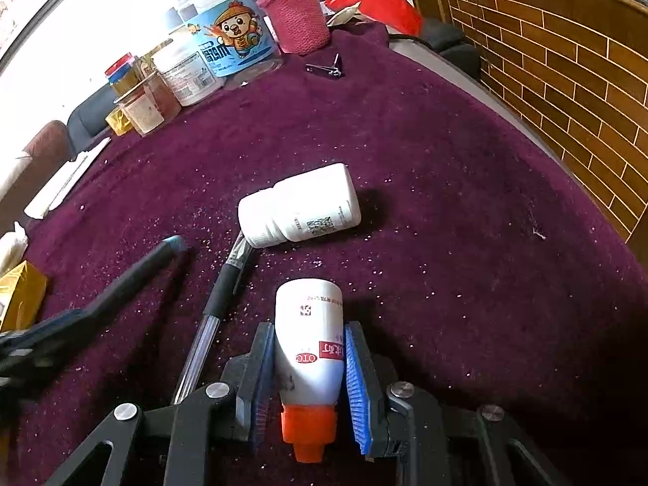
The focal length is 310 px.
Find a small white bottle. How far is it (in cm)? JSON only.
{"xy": [309, 342], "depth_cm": 10.5}
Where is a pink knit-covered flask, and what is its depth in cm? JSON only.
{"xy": [293, 8], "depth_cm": 30.6}
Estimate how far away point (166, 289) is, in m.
0.187
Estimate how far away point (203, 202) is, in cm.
23.0
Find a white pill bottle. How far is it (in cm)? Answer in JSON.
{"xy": [302, 213], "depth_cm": 14.6}
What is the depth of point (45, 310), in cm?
24.9
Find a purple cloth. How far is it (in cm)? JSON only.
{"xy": [451, 217], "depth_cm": 13.6}
